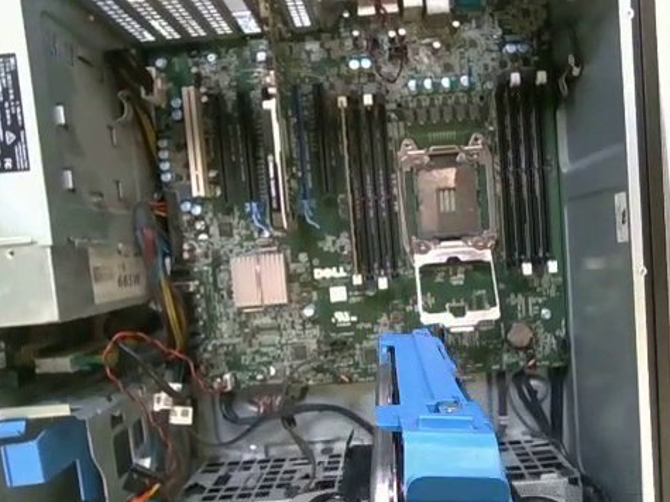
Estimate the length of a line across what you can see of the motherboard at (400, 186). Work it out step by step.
Physical span ≈ 31.8 cm
Edge pixels: (169, 206), (557, 174)
Span in the image = √((557 - 169)² + (206 - 174)²) = 389 px
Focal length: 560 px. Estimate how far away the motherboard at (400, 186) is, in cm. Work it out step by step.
Distance = focal length · physical span / span in the image = 560 · 31.8 / 389 = 45.8 cm
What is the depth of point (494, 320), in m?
0.469
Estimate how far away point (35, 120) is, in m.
0.311
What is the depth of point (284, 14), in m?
0.412
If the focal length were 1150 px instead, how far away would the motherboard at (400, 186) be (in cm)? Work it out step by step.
Distance = focal length · physical span / span in the image = 1150 · 31.8 / 389 = 94.0 cm
